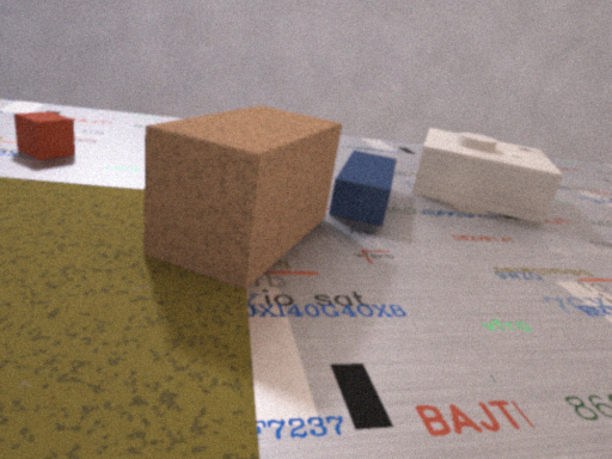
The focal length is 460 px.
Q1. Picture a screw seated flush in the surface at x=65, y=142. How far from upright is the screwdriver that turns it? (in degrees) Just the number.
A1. 90

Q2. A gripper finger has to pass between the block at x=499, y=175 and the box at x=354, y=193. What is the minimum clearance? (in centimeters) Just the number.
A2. 1.9

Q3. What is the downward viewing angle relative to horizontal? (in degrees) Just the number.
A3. 23

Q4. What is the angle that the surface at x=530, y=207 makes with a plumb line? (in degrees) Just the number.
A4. 0

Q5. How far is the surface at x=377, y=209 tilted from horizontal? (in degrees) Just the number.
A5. 90

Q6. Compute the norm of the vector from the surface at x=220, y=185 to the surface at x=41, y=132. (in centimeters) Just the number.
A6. 20.5

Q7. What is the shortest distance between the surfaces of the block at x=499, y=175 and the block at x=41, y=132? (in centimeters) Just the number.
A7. 27.6

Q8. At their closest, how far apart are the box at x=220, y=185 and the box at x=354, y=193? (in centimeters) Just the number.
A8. 1.0

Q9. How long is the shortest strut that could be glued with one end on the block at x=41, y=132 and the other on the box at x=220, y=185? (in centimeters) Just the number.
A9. 14.5

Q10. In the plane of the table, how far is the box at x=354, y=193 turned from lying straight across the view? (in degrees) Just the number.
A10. 77

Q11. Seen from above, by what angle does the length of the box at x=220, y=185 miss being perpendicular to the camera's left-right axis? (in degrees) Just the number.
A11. 18

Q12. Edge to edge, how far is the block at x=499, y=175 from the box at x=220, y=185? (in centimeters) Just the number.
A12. 12.1

